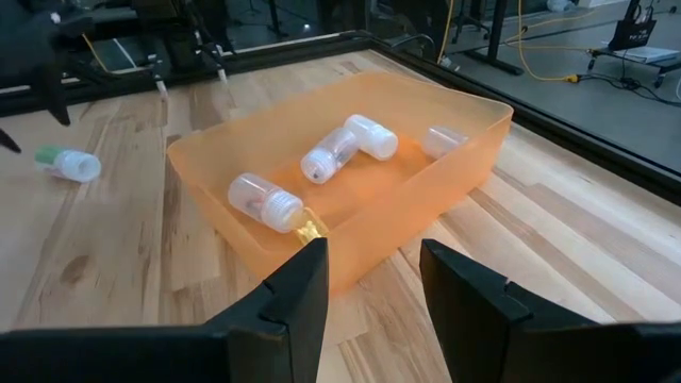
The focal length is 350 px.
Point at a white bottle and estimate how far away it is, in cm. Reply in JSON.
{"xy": [75, 165], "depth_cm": 36.9}
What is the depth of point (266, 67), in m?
0.684
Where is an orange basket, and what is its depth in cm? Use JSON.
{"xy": [381, 200], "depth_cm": 21.6}
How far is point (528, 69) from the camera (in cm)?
312.5
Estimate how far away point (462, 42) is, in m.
3.650
